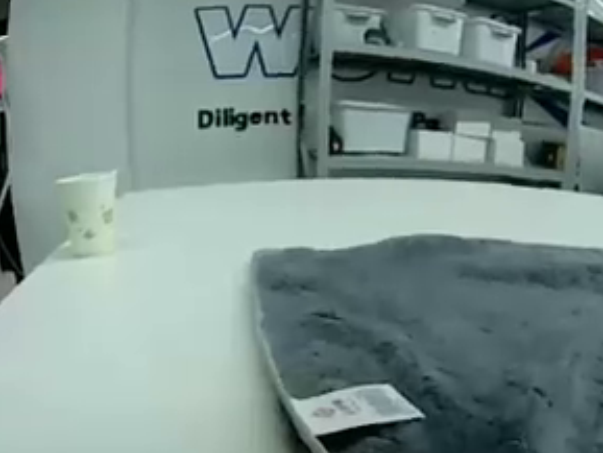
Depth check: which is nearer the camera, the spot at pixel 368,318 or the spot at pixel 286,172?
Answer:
the spot at pixel 368,318
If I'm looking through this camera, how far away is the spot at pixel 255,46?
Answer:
about 8.0 ft
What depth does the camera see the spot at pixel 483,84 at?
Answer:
about 9.1 ft
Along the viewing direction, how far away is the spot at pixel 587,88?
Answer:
about 8.5 ft
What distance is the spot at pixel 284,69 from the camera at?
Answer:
about 8.2 ft
